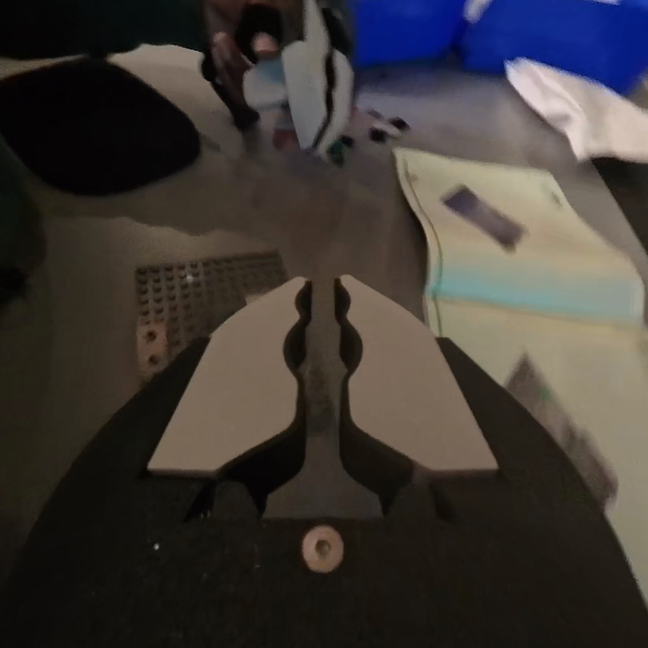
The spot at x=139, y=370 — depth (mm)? about 195 millimeters
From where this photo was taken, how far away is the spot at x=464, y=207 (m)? about 0.308 meters
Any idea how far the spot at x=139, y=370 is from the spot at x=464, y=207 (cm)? about 28.6 centimeters
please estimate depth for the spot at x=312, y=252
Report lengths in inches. about 10.4 inches
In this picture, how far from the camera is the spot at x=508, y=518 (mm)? about 59 millimeters
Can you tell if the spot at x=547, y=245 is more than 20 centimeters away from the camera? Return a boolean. true
